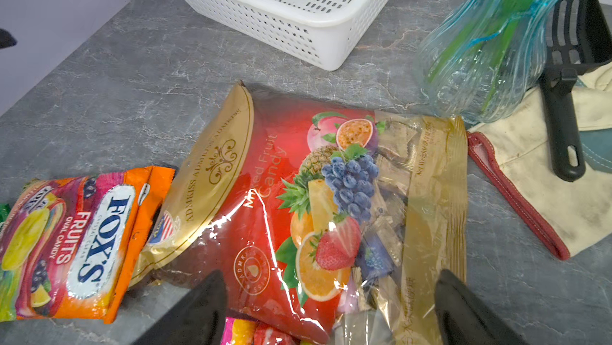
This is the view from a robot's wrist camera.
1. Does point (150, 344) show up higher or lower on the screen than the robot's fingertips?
lower
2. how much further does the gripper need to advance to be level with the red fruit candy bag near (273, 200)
approximately 3.6 inches
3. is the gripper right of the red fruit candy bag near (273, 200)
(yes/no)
yes
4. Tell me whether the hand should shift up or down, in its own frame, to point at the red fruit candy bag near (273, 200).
down
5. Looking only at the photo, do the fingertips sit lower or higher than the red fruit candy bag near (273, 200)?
lower
